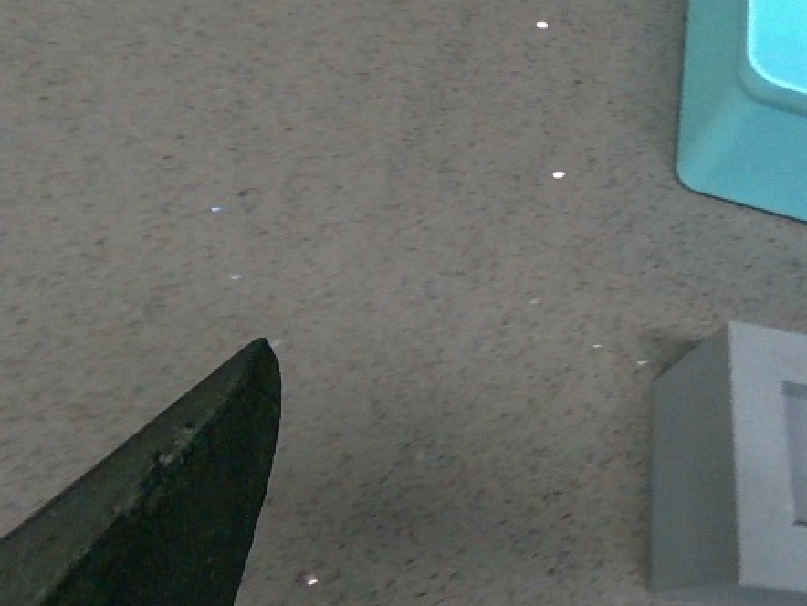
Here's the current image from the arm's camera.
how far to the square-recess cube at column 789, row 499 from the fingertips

approx. 17.9 cm

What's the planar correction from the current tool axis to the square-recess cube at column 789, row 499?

right by 8.5 cm, then down by 13.3 cm

